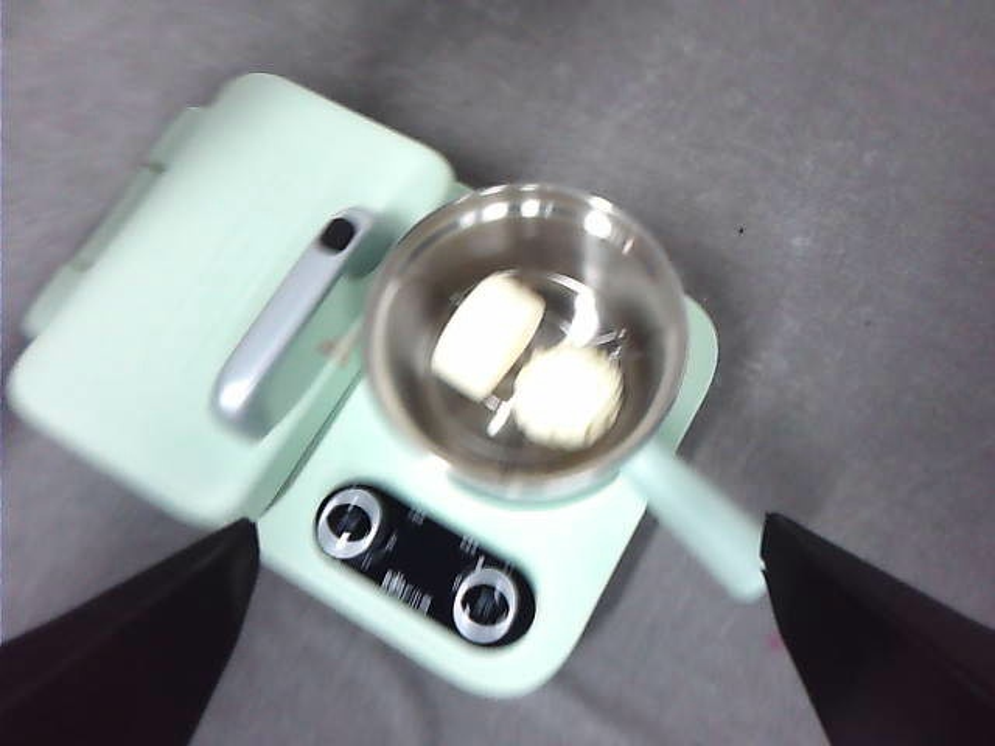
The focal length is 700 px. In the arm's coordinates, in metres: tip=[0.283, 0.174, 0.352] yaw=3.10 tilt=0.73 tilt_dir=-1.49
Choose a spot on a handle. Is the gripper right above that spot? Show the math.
Handle: pixel (706, 521)
Spot straight below the gripper: (562, 600)
Gap right in the picture ~ 0.068 m
Gap up in the picture ~ 0.032 m
Picture right, in the arm's axes = (cos(yaw), sin(yaw)) = (cos(3.10), sin(3.10)) = (-0.999, 0.042)
Picture up, in the arm's axes = (-sin(yaw), cos(yaw)) = (-0.042, -0.999)
Move = gap right * picture right + gap up * picture up = 0.068 * (-0.999, 0.042) + 0.032 * (-0.042, -0.999) = (-0.069, -0.029) m
Target = tip + move = (0.283, 0.174) + (-0.069, -0.029) = (0.214, 0.145) m
Length of the move = sqrt((-0.069)**2 + (-0.029)**2) = 0.075 m
Lined up (within 0.02 m)? 0.075 >= 0.02, so no
